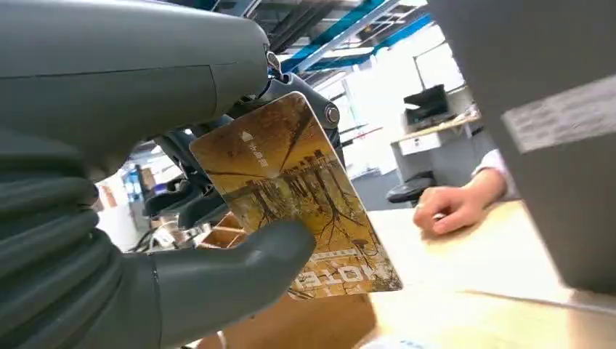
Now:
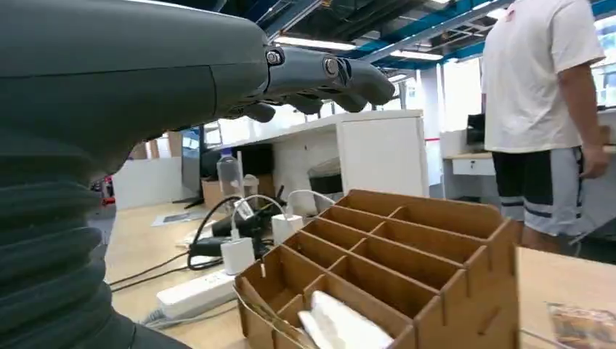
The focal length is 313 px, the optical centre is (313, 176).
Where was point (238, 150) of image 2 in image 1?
[175, 183]
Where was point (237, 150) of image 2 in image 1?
[174, 184]
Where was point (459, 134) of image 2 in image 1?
[401, 117]
